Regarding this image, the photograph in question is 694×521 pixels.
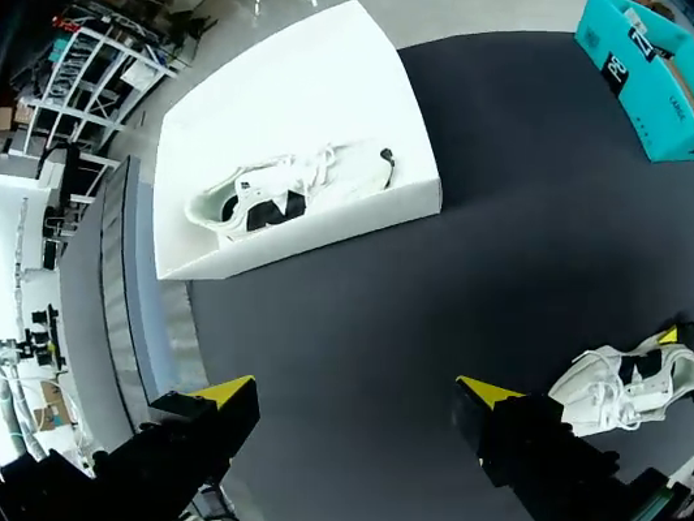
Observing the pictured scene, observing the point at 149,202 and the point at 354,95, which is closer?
the point at 354,95

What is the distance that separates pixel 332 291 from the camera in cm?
38.4

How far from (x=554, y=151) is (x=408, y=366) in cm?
36.9

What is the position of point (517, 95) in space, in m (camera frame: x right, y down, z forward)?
(0.253, -0.256, 0.302)

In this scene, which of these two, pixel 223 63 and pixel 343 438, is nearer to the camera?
pixel 343 438

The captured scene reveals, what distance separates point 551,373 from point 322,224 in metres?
0.35

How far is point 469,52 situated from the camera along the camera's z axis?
0.33 m

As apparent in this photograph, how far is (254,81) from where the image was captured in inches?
14.95

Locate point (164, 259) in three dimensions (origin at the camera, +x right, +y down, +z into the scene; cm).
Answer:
(-27.0, -0.5, 34.4)

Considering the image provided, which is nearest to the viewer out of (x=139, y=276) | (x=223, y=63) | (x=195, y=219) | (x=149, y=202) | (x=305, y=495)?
(x=195, y=219)

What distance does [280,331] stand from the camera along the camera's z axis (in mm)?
411

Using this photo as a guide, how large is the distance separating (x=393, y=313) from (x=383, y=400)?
0.13 m

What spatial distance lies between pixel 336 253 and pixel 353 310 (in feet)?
0.27

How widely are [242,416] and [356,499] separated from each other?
0.45 meters

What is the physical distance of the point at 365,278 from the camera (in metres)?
0.37

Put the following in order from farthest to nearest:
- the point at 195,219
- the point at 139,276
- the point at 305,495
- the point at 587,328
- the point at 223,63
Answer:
1. the point at 223,63
2. the point at 139,276
3. the point at 305,495
4. the point at 195,219
5. the point at 587,328

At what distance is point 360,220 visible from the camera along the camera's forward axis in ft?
0.97

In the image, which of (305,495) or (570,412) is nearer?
(570,412)

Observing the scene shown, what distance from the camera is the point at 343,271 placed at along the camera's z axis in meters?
0.38

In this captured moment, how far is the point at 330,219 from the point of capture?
0.27 m

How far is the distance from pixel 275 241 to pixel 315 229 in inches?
1.92

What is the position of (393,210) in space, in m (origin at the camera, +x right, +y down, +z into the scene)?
(0.049, -0.053, 0.286)

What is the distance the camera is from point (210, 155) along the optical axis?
48.0 centimetres
